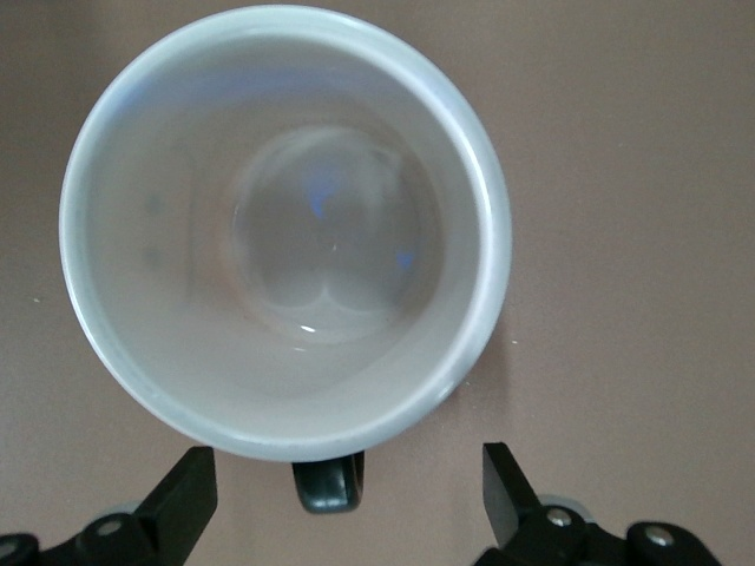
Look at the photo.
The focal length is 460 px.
The cup measures 95 mm across.
Seen from the camera, the cup lies at a depth of 178 mm.
